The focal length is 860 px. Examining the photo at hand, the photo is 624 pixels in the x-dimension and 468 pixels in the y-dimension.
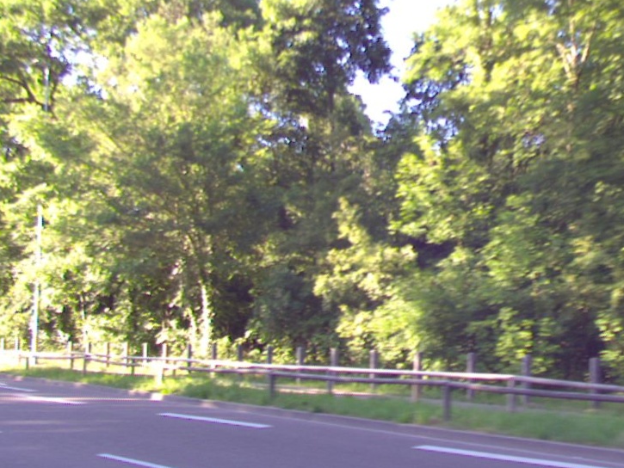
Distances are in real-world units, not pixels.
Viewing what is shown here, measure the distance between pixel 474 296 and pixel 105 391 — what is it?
29.3 ft

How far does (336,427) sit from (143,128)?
15.9 m

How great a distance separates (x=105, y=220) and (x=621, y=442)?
64.5 ft

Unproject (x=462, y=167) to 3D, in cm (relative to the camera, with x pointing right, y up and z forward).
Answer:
(427, 184, 2417)

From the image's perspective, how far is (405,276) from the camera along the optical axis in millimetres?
22031

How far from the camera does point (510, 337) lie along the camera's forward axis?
17.4m

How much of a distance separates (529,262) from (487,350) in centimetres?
351

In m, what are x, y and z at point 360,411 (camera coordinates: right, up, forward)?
(0.74, -2.64, 13.04)

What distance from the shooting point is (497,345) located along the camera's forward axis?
59.2 ft

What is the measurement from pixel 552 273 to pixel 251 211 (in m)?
14.9

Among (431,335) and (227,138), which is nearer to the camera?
(431,335)

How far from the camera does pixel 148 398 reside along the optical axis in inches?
742

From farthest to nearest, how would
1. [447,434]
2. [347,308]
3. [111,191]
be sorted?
[111,191] > [347,308] > [447,434]

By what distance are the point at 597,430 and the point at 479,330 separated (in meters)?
9.03

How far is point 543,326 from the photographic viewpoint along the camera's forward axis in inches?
739

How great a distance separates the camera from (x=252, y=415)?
14562 millimetres

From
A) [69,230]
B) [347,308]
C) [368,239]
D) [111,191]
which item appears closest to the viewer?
[368,239]

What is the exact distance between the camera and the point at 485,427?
35.3ft

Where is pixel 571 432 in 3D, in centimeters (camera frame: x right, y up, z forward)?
(309, -230, 980)

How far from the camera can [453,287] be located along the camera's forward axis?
1954cm

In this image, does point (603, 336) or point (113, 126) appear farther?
point (113, 126)

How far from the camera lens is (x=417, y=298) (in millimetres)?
20785

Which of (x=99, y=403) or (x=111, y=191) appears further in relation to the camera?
(x=111, y=191)
